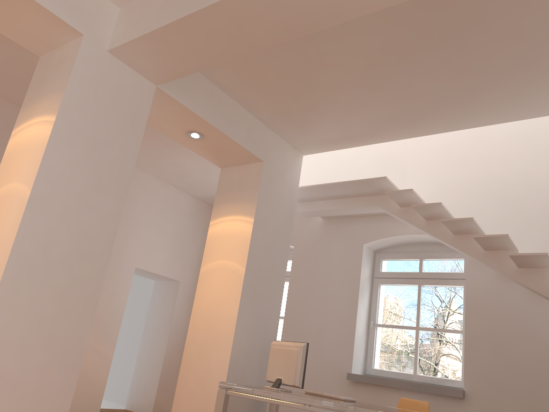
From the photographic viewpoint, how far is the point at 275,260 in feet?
16.9

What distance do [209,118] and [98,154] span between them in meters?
1.29

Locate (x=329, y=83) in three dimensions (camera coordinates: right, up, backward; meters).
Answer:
(0.50, 1.10, -4.29)

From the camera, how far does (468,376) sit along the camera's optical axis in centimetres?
499

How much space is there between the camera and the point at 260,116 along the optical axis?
16.5 ft

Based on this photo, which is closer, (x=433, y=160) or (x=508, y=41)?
(x=508, y=41)

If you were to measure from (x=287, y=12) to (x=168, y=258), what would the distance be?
517cm

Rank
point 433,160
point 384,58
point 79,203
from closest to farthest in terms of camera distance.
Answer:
point 79,203, point 384,58, point 433,160

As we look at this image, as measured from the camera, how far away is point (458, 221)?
14.9ft

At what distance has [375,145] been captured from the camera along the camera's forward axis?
264 inches

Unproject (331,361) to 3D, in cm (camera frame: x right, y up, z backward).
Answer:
(71, -194, -596)

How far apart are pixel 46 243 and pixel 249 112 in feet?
8.33

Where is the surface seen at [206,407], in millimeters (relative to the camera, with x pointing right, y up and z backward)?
(-633, -1883, -4435)

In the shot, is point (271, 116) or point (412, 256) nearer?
point (271, 116)

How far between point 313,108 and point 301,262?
2.69m

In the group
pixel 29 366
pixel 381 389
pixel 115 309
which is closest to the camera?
pixel 29 366

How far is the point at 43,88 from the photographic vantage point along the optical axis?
3.58m

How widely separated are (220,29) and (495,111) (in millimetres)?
2635

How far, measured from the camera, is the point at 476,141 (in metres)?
5.86

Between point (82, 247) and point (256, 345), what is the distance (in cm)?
217

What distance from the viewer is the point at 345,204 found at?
19.2 ft

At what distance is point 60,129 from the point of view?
3.28 metres

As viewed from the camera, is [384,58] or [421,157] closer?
[384,58]
